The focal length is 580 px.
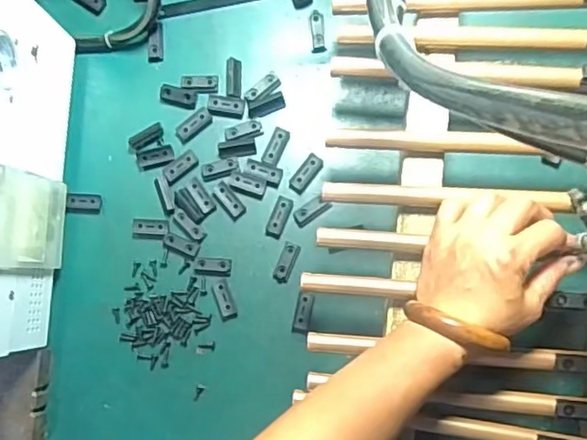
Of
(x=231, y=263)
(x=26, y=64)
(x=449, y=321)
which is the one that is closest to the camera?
(x=449, y=321)

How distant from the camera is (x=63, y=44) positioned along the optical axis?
551 mm

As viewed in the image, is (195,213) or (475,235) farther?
(195,213)

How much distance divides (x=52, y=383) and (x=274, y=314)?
237 millimetres

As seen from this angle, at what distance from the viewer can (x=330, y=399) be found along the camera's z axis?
1.241 feet

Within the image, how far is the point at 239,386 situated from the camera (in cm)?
53.5

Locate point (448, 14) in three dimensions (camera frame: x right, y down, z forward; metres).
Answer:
(0.126, -0.165, 0.520)

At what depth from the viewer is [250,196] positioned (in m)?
0.55

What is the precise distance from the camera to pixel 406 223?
1.622 feet

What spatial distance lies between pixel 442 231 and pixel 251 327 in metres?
0.20

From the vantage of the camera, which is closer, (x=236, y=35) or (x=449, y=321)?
(x=449, y=321)

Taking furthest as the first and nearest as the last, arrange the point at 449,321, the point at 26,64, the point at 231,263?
the point at 231,263
the point at 26,64
the point at 449,321

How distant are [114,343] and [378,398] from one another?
0.967ft

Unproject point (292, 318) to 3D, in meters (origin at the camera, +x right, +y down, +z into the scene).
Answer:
(-0.002, 0.096, 0.536)

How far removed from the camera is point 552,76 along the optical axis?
488 mm

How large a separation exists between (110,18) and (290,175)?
0.23m

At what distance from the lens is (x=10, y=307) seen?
46.9cm

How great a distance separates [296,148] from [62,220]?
0.24 meters

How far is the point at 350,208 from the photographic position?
54.2cm

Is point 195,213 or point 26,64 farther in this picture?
point 195,213

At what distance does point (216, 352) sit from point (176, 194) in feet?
0.52

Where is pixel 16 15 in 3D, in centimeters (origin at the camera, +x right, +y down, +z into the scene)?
(-22.0, -15.8, 46.7)

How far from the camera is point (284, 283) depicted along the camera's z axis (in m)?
0.54
